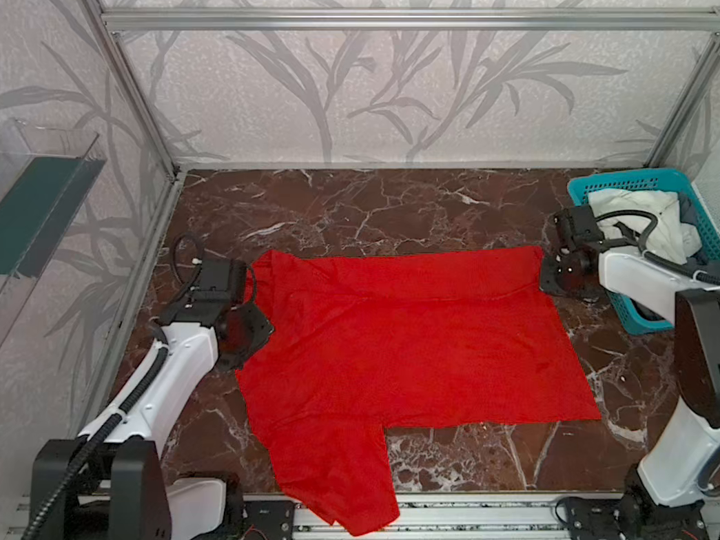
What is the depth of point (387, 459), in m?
0.817
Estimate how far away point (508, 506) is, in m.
0.783
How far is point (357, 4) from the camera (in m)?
0.977
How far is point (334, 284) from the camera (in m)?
1.024
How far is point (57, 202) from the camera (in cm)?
68.0
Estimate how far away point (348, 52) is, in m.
1.056
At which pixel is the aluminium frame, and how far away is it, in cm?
(111, 21), 96.4 cm
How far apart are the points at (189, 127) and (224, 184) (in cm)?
15.6
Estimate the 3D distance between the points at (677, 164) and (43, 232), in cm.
126.0
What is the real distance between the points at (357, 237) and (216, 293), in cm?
45.2
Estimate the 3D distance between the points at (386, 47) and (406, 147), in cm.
27.6
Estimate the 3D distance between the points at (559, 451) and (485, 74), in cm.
74.5
